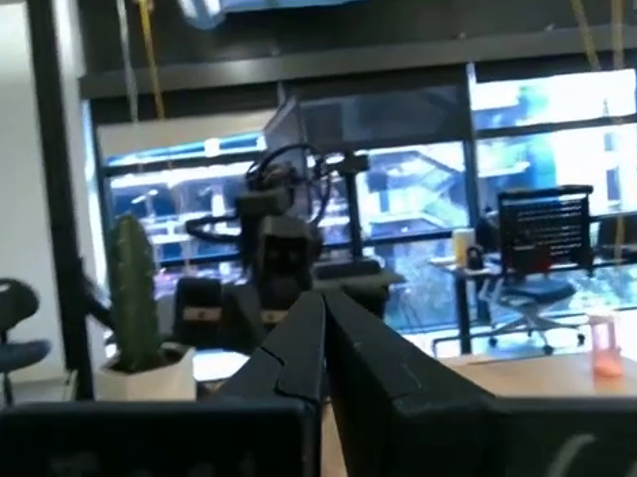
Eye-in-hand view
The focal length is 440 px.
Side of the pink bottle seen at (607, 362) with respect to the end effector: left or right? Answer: right
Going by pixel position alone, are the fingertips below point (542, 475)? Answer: no
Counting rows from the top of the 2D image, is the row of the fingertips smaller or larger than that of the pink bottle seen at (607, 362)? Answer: smaller
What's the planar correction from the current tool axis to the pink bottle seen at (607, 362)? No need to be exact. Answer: right by 300mm, down by 210mm
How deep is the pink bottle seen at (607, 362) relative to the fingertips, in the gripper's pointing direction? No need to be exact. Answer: 258mm
